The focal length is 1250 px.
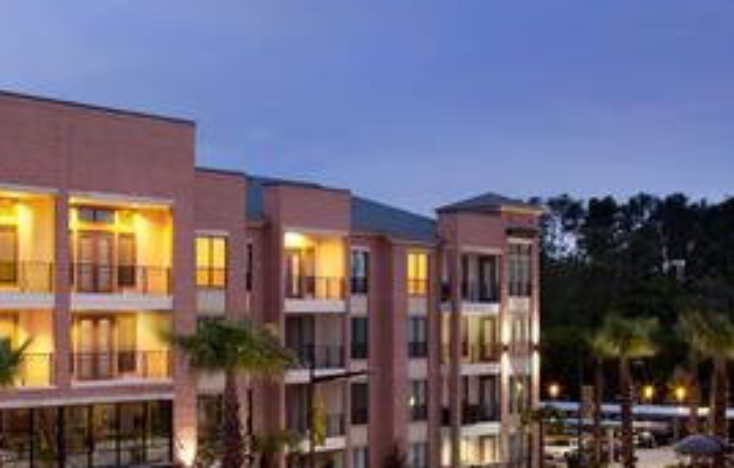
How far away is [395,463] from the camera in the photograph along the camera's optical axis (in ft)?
175

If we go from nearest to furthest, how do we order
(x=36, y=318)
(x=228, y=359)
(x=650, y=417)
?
(x=228, y=359)
(x=36, y=318)
(x=650, y=417)

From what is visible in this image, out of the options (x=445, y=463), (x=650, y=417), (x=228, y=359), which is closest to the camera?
(x=228, y=359)

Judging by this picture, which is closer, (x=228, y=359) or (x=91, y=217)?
(x=228, y=359)

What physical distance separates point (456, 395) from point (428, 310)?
164 inches

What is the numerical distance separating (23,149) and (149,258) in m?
6.90

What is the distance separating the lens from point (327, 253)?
52643 millimetres

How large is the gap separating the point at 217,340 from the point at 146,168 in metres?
20.5

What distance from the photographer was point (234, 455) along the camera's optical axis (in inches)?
876

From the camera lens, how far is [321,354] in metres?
51.9

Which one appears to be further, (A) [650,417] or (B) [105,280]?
(A) [650,417]

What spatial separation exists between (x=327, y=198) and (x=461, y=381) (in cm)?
1207

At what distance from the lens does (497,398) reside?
60.6m

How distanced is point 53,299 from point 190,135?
8.27 metres

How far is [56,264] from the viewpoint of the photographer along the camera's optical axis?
38.1 meters

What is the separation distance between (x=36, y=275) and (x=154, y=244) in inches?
223

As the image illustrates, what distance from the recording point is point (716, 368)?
5048 centimetres

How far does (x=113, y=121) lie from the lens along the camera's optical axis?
40.3m

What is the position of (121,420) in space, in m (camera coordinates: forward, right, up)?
(40.57, -8.10, -6.16)

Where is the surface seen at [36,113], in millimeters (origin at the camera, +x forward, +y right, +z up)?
(37818, -10117, 3722)

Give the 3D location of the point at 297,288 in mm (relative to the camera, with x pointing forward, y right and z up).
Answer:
(50727, -2850, -2225)

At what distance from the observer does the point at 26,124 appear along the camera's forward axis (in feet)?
123

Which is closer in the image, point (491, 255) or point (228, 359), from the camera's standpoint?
point (228, 359)
